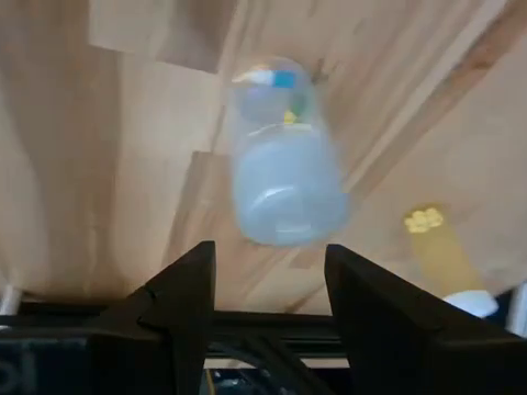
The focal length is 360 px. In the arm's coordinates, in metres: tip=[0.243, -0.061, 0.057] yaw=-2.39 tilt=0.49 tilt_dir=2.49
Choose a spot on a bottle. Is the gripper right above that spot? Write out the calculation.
Bottle: at (281, 180)
Where the gripper would land: (253, 131)
Offset right in the picture ≈ 0.001 m
Offset up in the picture ≈ 0.025 m, ignoring height (the point only appears below the landing spot because of the viewpoint)
Picture right, in the arm's axes = (cos(yaw), sin(yaw)) = (cos(-2.39), sin(-2.39)) = (-0.731, -0.683)
Picture up, in the arm's axes = (-sin(yaw), cos(yaw)) = (0.683, -0.731)
Move = offset right × picture right + offset up × picture up = 0.001 × (-0.731, -0.683) + 0.025 × (0.683, -0.731) = (0.016, -0.019) m
New position = tip + move = (0.243, -0.061) + (0.016, -0.019) = (0.259, -0.080) m
Length of the move = √(0.016² + (-0.019)²) = 0.025 m
Lined up (within 0.02 m)? 0.025 ≥ 0.02, so no
